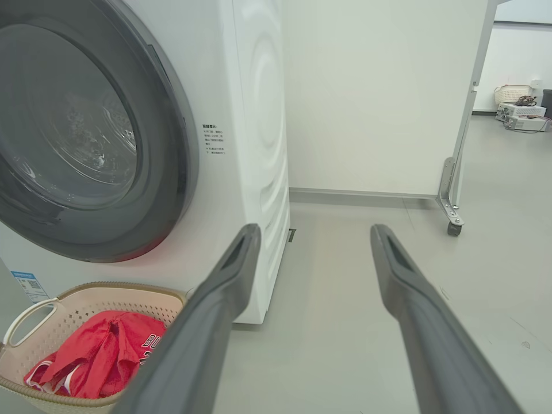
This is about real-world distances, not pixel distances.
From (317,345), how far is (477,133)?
2344 millimetres

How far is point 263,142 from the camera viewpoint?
2.001 feet

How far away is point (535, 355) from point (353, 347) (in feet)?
1.292

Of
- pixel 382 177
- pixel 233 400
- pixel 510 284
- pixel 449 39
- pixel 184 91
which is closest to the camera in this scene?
pixel 184 91

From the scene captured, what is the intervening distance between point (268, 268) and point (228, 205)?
25.3 cm

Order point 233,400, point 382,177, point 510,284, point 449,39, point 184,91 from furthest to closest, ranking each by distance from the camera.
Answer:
point 382,177 > point 449,39 > point 510,284 > point 233,400 > point 184,91

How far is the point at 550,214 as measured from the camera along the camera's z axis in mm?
994

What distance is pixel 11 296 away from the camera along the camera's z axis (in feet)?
2.694

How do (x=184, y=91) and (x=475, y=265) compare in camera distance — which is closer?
(x=184, y=91)

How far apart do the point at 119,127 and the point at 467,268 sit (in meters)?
0.936

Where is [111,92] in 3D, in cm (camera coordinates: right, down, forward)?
(-25.0, -17.4, 46.5)

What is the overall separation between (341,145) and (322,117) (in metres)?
0.126

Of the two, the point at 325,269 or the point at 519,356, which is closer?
the point at 519,356

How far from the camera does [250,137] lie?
52.0 centimetres

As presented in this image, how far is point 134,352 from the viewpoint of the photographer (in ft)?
1.640

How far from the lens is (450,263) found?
81.3 cm

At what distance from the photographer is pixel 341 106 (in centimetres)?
103.0

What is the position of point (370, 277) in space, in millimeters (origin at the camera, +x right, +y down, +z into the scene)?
(276, 208, 801)

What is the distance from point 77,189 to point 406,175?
3.345 feet

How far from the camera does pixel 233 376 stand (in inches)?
22.36

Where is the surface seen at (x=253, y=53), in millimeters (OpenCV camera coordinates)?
(-39, -271, 527)

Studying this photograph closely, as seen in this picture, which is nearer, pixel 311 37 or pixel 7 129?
pixel 7 129

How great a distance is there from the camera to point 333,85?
1008mm
